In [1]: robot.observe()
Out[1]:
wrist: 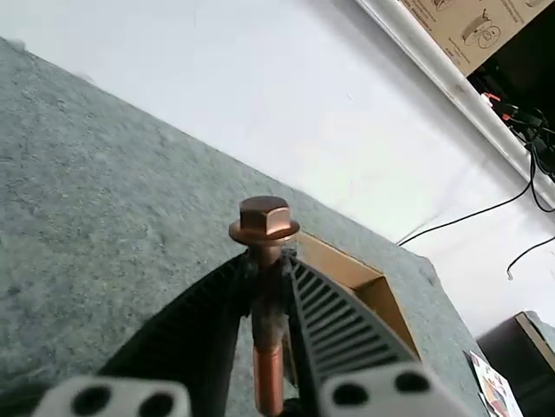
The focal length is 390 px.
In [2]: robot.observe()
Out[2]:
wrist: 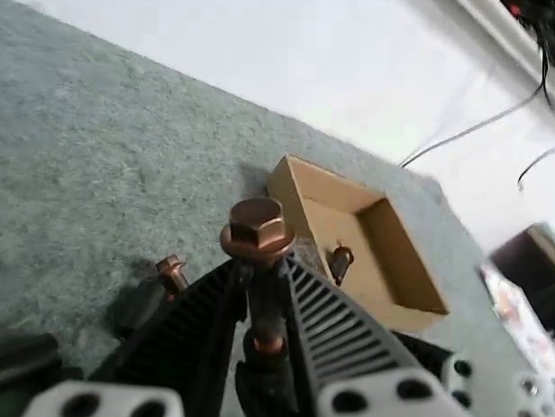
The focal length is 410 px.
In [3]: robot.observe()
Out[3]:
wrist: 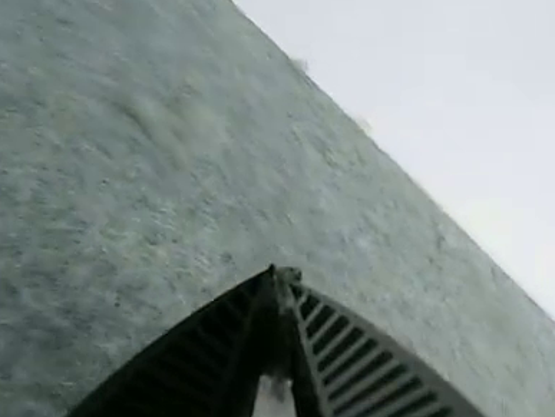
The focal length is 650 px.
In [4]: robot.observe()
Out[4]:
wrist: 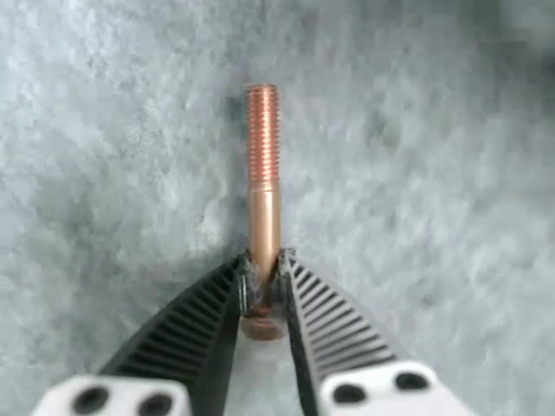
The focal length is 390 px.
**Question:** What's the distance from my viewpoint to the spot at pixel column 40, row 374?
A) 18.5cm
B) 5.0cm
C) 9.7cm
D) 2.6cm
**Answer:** A

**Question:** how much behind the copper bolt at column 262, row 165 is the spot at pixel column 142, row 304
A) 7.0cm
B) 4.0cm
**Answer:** B

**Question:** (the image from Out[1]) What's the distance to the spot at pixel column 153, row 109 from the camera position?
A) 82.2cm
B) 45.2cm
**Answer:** B

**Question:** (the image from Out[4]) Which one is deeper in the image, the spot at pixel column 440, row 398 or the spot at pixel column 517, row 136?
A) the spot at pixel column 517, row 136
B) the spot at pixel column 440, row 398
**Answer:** A

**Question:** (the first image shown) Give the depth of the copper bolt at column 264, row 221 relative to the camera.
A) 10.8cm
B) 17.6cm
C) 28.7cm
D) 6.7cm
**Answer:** A

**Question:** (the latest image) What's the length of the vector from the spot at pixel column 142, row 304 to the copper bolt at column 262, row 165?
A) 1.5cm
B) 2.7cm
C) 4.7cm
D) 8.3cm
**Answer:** D

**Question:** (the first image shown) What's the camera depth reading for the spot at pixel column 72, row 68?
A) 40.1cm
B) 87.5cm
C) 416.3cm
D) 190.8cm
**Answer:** A

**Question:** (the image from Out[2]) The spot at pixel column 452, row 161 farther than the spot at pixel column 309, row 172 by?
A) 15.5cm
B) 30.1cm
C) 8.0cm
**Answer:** B

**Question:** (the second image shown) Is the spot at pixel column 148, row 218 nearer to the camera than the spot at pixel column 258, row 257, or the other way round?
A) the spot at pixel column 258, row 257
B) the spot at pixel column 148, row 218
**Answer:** A

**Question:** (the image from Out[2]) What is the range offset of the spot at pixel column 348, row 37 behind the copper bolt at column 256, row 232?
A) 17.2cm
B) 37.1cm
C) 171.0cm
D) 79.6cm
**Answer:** B

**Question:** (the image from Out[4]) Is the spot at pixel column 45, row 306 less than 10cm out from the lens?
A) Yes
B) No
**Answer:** B

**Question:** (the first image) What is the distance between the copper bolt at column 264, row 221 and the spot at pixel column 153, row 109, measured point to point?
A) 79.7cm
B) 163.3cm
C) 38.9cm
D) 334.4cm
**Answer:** C

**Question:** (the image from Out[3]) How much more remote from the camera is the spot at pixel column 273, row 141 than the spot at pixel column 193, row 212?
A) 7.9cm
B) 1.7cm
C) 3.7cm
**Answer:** A

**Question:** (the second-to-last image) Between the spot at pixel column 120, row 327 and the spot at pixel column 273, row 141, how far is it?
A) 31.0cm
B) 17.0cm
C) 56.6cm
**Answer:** B

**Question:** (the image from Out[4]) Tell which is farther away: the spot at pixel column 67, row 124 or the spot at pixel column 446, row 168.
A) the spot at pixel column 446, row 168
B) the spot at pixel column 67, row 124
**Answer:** B

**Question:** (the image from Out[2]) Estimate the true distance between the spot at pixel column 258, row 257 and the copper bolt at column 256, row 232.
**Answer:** 0.8cm

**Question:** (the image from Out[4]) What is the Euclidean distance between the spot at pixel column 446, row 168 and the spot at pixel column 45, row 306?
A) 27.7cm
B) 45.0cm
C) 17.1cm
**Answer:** C

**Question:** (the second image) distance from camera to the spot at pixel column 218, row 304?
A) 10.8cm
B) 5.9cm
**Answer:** A

